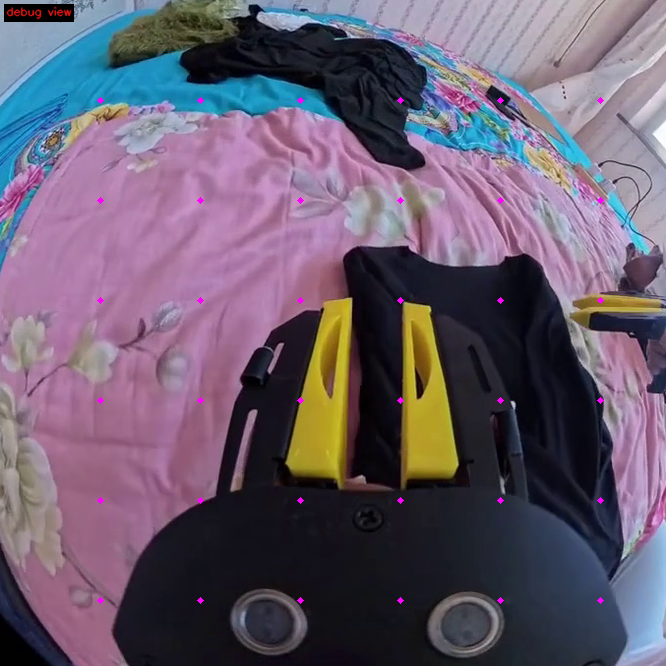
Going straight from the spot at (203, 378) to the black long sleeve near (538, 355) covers 37.8cm.
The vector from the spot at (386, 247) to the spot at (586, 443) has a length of 35.1cm.
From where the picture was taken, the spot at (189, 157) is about 28.3cm away.
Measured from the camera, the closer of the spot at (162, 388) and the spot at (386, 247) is the spot at (162, 388).
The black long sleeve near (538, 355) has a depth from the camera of 29.4cm.
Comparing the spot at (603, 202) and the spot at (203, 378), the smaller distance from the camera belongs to the spot at (203, 378).
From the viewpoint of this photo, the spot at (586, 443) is 23.6cm away.
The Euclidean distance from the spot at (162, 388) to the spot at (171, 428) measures 3.3cm.
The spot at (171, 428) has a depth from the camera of 20.5cm.
